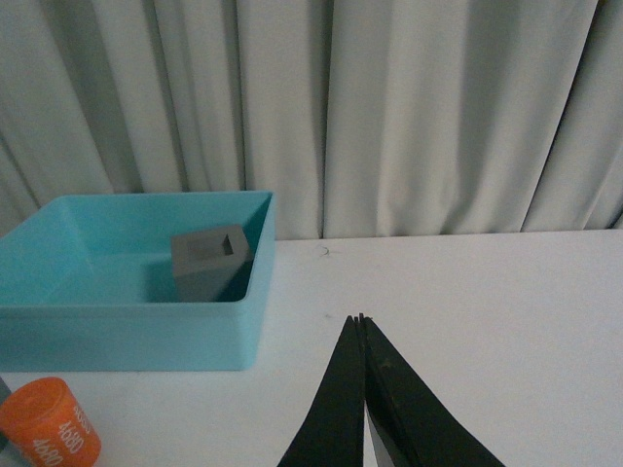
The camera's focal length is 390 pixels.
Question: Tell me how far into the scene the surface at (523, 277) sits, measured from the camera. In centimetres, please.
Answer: Roughly 53.2 centimetres

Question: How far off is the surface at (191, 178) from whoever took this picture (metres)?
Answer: Roughly 0.556 metres

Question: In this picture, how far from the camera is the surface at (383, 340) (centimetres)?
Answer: Roughly 8.8 centimetres

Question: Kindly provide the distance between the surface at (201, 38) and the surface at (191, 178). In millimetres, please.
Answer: Roughly 188 millimetres

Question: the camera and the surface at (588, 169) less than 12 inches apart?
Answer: No

